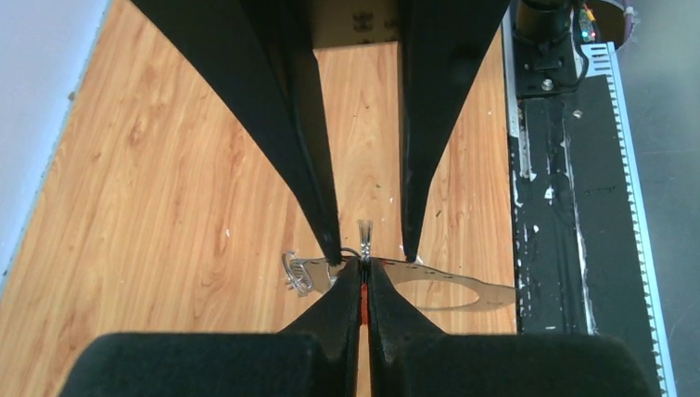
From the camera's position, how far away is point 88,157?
65.4 cm

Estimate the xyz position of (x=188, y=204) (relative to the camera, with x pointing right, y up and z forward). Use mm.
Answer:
(-224, -9, 564)

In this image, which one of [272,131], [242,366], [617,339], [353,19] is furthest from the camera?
[617,339]

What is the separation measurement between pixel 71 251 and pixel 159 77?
12.00 inches

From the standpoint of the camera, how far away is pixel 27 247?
615 mm

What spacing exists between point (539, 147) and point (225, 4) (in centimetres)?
46.1

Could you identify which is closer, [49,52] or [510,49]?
[510,49]

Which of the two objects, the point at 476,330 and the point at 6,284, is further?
the point at 6,284

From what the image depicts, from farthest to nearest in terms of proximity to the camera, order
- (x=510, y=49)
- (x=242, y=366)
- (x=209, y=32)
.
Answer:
1. (x=510, y=49)
2. (x=209, y=32)
3. (x=242, y=366)

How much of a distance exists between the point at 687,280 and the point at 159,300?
0.593 meters

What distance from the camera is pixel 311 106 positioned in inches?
4.33

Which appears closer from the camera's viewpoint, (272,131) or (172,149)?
(272,131)

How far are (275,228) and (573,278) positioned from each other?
34.6 cm

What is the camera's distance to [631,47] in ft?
1.559

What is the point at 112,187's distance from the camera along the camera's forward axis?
2.012 feet

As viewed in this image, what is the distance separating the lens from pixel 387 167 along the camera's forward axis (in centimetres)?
50.3

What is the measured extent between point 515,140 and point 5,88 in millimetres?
753

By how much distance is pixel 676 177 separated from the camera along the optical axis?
406 mm

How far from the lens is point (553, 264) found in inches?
16.07

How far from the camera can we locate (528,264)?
41.5cm

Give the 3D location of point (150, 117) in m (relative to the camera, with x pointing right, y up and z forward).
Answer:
(-0.316, 0.128, 0.649)

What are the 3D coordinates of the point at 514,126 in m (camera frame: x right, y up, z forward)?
(0.199, 0.087, 0.479)

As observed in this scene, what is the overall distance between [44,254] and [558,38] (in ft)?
2.529
